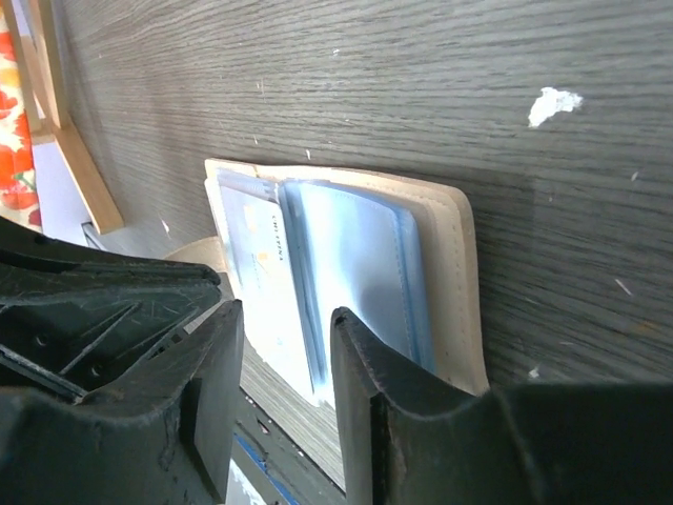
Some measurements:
Distance of the surface at (124, 28) relative to the surface at (87, 282), in cm? -> I get 15.5 cm.
From where the camera stands, is the surface at (359, 145) or the surface at (47, 336) closer? -> Closer: the surface at (359, 145)
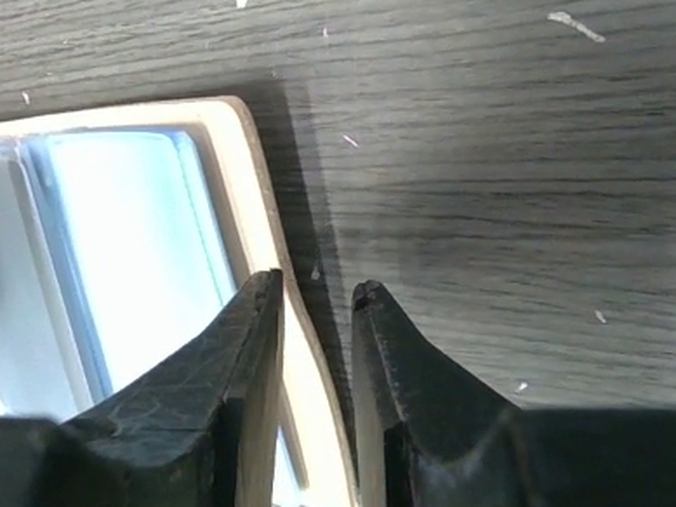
Distance of the surface at (92, 26) relative to the surface at (299, 118), in cm? -> I get 6.0 cm.
